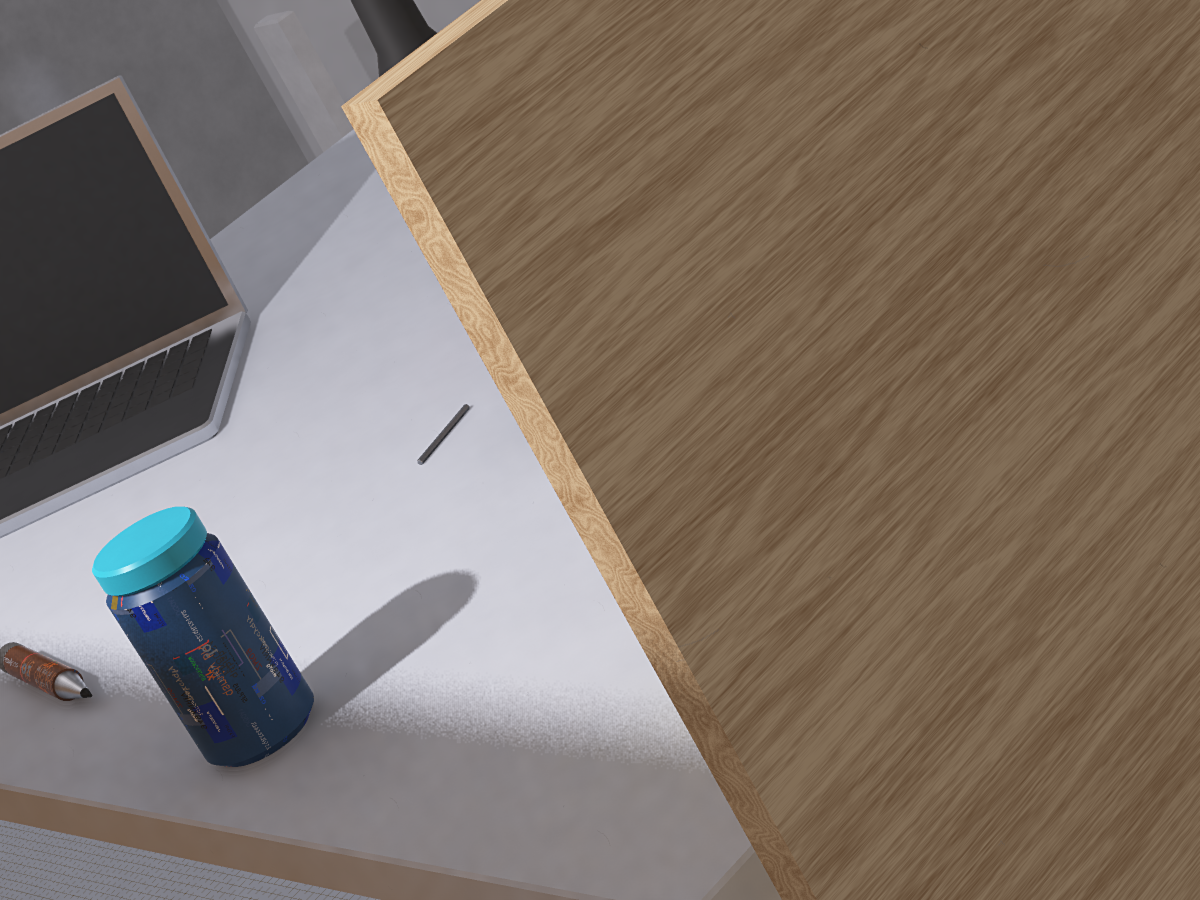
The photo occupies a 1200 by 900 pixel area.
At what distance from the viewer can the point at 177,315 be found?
2.050 m

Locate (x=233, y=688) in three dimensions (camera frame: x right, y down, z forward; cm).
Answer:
(-18.1, 11.8, 137.2)

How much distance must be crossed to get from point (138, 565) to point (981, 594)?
0.474m

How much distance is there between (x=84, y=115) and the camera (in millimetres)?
2010

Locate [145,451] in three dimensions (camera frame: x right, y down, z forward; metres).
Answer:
(-0.306, 0.001, 1.868)

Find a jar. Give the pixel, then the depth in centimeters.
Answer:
(203, 637), 136.1 centimeters

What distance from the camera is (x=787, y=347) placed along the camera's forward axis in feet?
3.223

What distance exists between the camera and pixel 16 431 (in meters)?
2.049

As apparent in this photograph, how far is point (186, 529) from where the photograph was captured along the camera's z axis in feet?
4.453

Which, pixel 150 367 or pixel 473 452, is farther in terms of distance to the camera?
pixel 150 367

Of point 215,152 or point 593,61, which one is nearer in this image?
point 593,61

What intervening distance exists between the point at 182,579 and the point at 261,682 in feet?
0.224

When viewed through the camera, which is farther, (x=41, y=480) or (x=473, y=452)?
(x=41, y=480)

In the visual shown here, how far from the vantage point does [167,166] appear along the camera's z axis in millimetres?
2018

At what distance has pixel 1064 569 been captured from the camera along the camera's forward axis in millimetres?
1077

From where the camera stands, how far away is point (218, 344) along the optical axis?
6.570 ft

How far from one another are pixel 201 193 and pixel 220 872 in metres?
1.316

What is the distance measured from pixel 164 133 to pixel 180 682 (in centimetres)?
280.5
